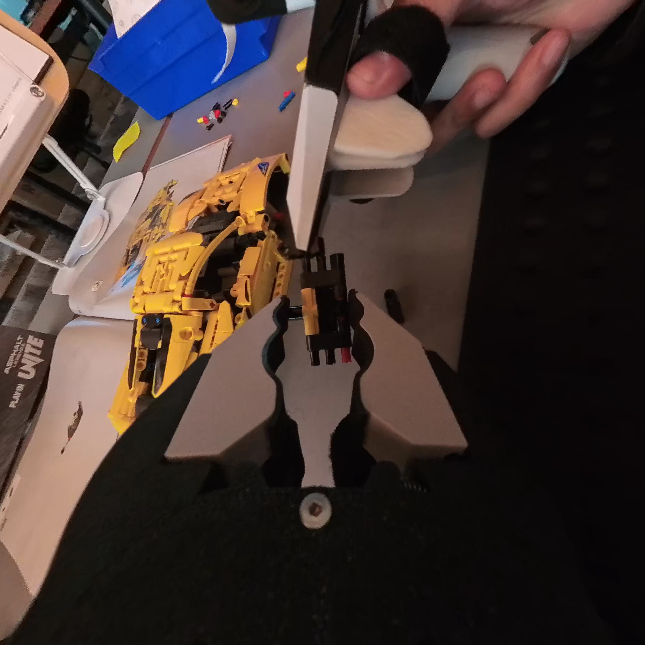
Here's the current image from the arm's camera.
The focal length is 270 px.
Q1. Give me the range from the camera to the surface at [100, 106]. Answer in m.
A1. 2.597 meters

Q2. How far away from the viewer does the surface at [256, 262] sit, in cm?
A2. 19.8 centimeters

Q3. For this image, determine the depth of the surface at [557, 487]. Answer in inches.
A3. 4.1 inches

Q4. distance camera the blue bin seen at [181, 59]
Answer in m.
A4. 0.385 meters

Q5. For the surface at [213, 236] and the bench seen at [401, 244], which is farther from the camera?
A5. the surface at [213, 236]

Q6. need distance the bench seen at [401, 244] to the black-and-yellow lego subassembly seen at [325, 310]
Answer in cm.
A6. 8.8 centimeters

